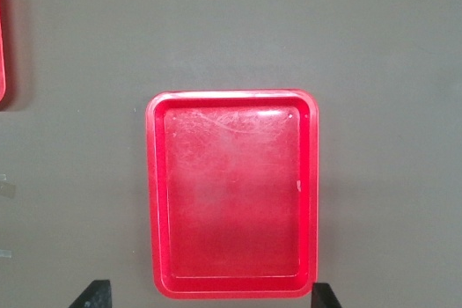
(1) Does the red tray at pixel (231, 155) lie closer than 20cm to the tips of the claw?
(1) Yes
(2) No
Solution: 2
